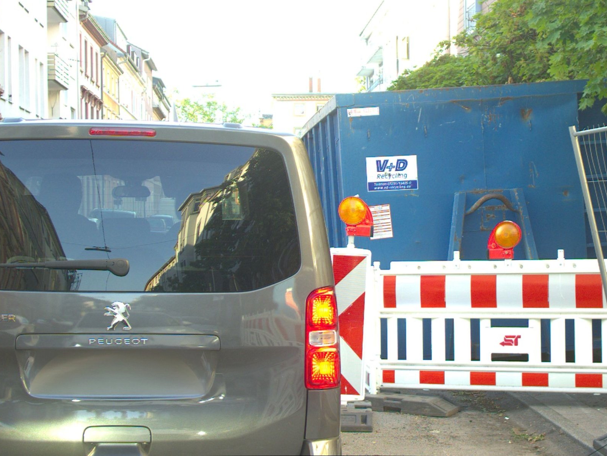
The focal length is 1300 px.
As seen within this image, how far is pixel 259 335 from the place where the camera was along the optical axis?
5.07 m

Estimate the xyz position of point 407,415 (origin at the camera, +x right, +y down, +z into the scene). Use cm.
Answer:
(77, 138, 966)

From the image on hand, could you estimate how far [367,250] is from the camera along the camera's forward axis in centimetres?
1143

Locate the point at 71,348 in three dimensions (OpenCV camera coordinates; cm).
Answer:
(-88, 45, 496)

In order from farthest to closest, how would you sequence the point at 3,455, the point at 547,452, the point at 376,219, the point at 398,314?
the point at 376,219 > the point at 398,314 > the point at 547,452 > the point at 3,455

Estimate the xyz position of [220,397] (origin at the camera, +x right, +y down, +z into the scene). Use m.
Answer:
(-0.32, 0.66, 5.07)

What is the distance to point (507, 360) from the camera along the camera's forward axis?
11.3 m

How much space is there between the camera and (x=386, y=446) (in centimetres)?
871

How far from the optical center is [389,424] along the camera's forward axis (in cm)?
993

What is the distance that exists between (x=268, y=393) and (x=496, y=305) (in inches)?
199

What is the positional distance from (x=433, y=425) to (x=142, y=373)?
16.3 ft

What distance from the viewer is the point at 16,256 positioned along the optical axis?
501 centimetres

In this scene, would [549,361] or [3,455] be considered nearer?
[3,455]

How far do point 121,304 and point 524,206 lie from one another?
6.87 m

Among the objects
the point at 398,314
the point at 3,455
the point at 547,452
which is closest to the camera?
the point at 3,455

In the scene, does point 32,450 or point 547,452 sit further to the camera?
point 547,452

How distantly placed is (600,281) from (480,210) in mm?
1928

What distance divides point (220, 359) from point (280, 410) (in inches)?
12.3

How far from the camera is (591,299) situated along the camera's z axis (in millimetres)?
9572

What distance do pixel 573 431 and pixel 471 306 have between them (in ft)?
4.45

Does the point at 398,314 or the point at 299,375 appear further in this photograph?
the point at 398,314

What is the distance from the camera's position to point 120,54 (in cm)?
7056

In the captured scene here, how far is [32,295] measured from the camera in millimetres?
4925
